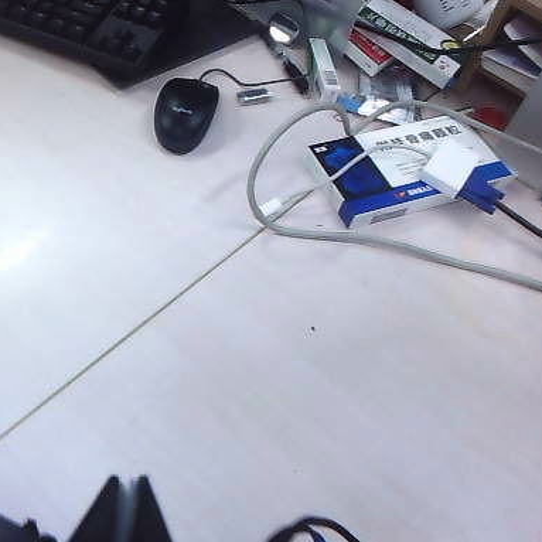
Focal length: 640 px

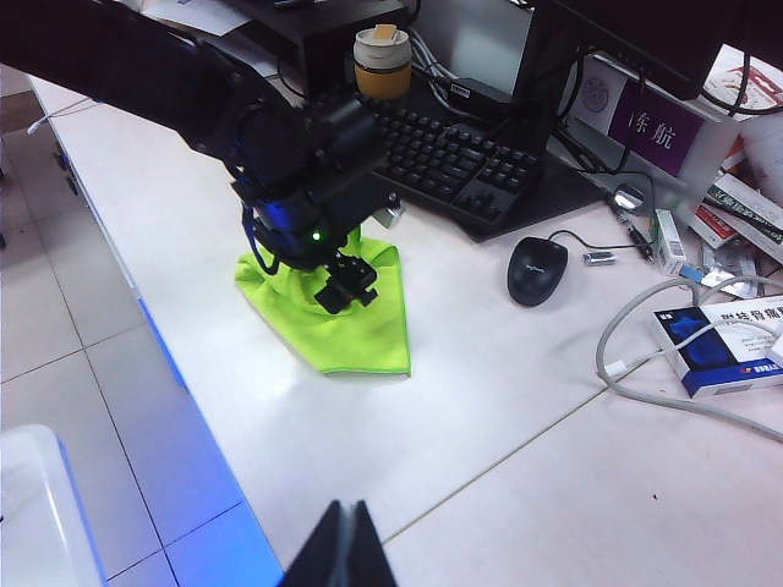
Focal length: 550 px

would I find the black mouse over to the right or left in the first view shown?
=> Left.
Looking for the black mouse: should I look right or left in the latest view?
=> Right.
